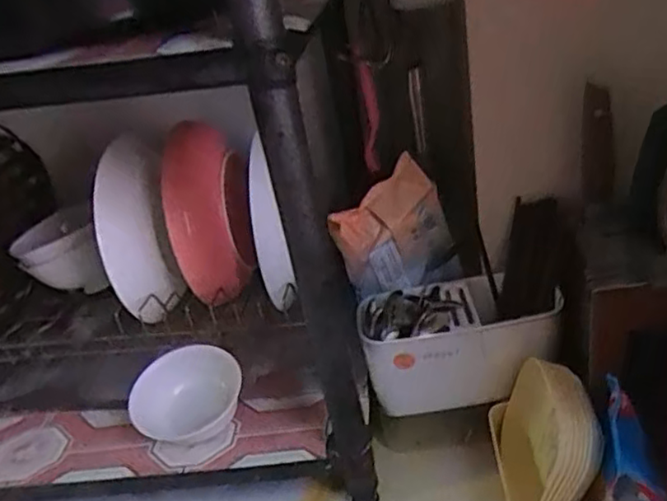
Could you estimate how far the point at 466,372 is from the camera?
631 millimetres

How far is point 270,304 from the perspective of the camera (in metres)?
0.71

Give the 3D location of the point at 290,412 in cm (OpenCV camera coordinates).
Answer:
(-4.4, 16.8, 67.5)

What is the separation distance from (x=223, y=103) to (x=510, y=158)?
2.267 ft

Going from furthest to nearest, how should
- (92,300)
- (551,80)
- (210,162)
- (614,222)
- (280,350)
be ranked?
1. (551,80)
2. (92,300)
3. (280,350)
4. (210,162)
5. (614,222)

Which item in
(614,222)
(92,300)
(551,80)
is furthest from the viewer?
(551,80)

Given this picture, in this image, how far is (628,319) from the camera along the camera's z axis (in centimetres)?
54.3

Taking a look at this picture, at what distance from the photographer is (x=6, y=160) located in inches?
34.12

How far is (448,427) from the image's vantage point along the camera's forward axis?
69.5cm

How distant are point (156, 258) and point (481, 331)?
356mm

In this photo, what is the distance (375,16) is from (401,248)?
0.24 m

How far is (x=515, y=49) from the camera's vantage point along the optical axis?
107.8 centimetres

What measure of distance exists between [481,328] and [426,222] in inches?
5.29

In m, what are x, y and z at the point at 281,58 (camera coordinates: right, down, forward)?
(-0.031, -0.119, 0.428)

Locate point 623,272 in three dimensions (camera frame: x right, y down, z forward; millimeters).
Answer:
(260, 19, 557)

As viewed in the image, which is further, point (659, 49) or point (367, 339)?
point (659, 49)

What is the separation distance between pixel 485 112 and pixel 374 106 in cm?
55.8

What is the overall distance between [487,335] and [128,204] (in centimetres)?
38.7

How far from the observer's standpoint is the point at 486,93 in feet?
3.98

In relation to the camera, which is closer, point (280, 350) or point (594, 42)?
point (280, 350)

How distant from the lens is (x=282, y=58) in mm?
427

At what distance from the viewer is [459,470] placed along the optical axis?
0.68 meters

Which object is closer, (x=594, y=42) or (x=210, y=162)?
(x=210, y=162)
